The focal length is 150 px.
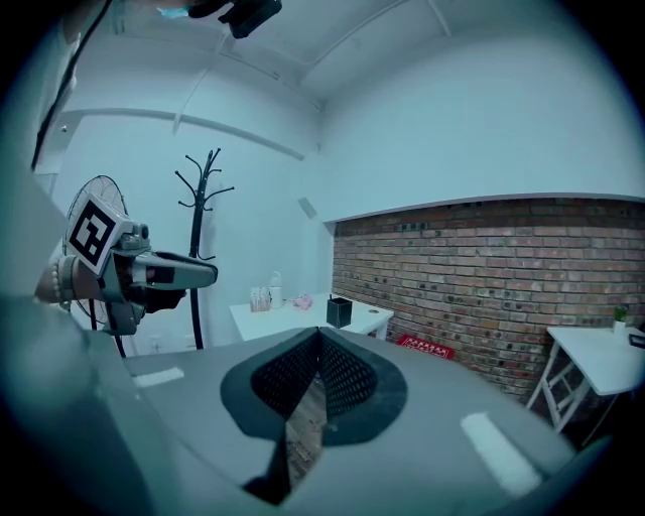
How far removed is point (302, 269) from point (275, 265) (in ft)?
0.936

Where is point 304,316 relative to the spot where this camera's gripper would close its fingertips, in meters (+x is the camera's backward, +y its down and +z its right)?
(-0.651, 0.276, -0.079)

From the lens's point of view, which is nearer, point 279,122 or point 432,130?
point 432,130

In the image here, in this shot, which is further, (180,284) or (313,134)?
(313,134)

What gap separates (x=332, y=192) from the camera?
1387 millimetres

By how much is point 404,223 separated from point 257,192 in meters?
1.203

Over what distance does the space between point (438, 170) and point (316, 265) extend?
1188 mm

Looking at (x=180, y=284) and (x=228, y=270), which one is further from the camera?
(x=228, y=270)

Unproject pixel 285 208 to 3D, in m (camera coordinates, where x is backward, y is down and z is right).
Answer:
(-1.362, -0.425, -0.331)

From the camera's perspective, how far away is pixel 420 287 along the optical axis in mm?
902

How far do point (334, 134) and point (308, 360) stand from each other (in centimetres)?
187.0

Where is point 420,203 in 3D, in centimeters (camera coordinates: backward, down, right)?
(-79.5, -30.5, 59.6)

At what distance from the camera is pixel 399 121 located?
842 mm

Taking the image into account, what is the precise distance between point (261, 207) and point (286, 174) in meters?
0.425

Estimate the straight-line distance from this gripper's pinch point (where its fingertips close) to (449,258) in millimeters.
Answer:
1040

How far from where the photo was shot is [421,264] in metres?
0.909

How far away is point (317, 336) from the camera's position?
3.97 inches

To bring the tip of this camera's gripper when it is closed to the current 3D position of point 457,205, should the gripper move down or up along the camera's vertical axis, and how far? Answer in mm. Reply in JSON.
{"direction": "up", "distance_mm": 355}

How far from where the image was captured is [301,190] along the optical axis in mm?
1462

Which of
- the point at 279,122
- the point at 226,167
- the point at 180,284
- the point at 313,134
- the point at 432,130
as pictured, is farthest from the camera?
the point at 313,134

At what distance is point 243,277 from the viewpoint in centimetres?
114.9

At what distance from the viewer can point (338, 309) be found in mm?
650

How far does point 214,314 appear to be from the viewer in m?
1.002

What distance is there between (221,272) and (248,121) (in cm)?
136.2

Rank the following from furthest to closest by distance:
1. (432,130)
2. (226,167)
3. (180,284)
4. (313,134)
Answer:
(313,134) > (226,167) > (432,130) > (180,284)

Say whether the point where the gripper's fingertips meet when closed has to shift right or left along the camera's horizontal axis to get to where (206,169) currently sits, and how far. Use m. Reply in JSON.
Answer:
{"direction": "left", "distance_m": 0.735}

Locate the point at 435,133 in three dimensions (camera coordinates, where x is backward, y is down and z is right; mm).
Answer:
(-667, -753, 716)
